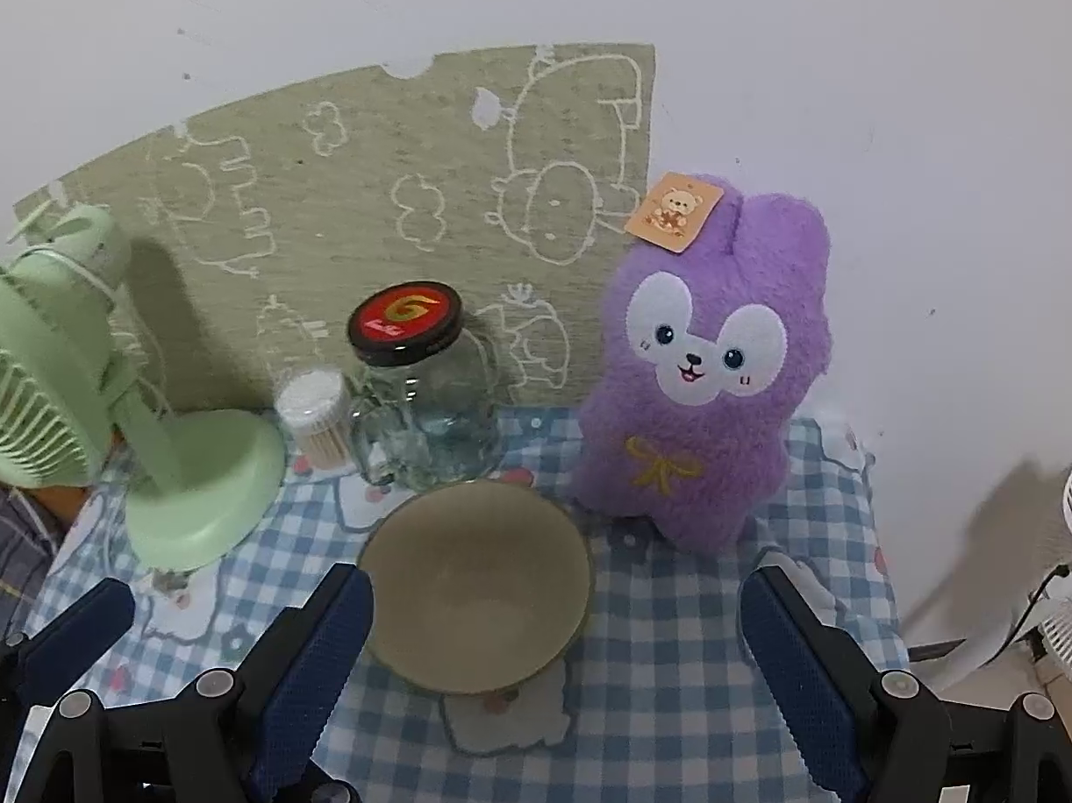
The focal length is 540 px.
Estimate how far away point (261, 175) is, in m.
0.302
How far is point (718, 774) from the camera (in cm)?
23.9
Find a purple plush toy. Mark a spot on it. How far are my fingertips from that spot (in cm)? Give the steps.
Where the fingertips would meet: pixel (559, 577), depth ≈ 12.9 cm
Purple plush toy: pixel (718, 343), depth ≈ 27.1 cm
Forward = object depth - fingertip depth = 27.1 - 12.9 = 14.2 cm
Right of the fingertips ≈ 8.4 cm
Down from the fingertips ≈ -8.1 cm
Total distance = sqrt(forward^2 + right^2 + down^2) = sqrt(14.2^2 + 8.4^2 + (-8.1)^2) = 18.4 cm
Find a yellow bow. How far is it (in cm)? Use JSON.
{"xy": [679, 465], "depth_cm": 29.8}
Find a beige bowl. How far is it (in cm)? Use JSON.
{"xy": [479, 572], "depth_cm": 30.4}
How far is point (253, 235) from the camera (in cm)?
33.6
